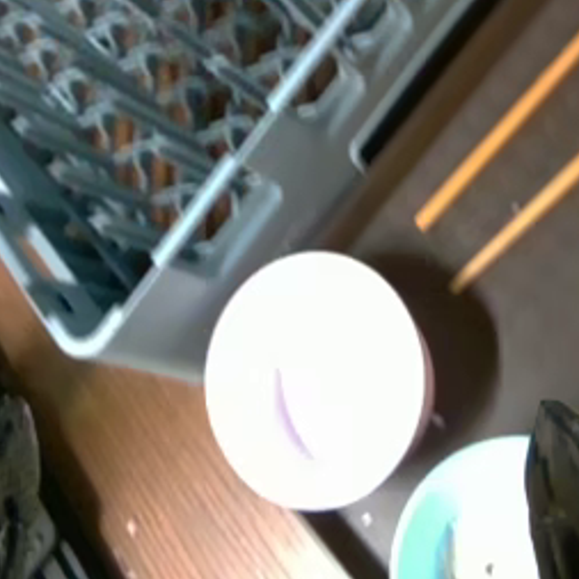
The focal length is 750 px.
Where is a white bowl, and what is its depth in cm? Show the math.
Location: (316, 381)
Opposite edges: (231, 297), (397, 464)
Apparent size = sqrt((397 - 231)^2 + (464 - 297)^2) = 235 px
Actual size ≈ 11.9 cm
Distance from the camera = focal length * actual size / apparent size = 750 * 11.9 / 235 = 38.0 cm
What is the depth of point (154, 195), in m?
0.495
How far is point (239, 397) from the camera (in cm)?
39.7
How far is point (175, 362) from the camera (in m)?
0.411
